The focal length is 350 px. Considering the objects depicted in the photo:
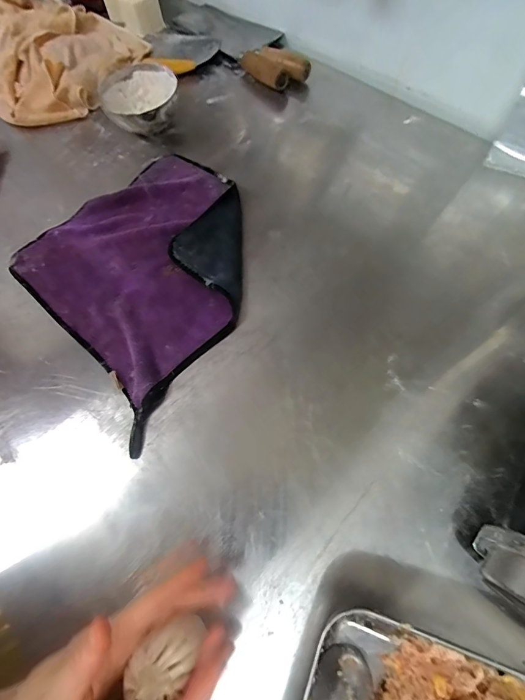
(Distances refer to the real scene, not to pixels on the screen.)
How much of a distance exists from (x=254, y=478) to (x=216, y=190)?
38.6 cm

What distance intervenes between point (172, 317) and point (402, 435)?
0.927 feet

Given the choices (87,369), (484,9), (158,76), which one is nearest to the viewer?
(87,369)

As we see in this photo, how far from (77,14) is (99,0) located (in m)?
0.065

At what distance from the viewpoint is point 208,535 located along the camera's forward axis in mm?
324

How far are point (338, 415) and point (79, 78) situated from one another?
2.165 feet

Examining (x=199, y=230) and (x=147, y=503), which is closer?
(x=147, y=503)

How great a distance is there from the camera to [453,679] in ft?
0.819

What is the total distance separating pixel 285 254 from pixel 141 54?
471 mm

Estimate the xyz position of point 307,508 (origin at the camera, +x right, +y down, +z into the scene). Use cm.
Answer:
(4.3, 15.1, 33.3)

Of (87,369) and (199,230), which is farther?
(199,230)

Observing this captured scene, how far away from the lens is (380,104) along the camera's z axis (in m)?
0.553

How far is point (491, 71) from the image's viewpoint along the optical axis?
46.1cm

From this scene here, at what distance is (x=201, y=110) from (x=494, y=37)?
412 millimetres

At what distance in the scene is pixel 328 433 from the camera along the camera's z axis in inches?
14.09

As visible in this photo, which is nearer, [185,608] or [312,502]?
[185,608]

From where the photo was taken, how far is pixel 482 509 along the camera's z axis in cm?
32.3

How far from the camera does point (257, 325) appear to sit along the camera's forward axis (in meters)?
0.414

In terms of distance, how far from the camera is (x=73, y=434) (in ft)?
1.220

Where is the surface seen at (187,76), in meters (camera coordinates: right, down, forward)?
(-0.124, -0.451, 0.579)

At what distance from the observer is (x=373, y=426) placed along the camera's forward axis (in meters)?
0.356

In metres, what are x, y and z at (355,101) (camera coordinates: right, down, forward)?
(0.149, -0.396, 0.559)

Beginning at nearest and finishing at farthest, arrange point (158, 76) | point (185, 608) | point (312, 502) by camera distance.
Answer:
1. point (185, 608)
2. point (312, 502)
3. point (158, 76)
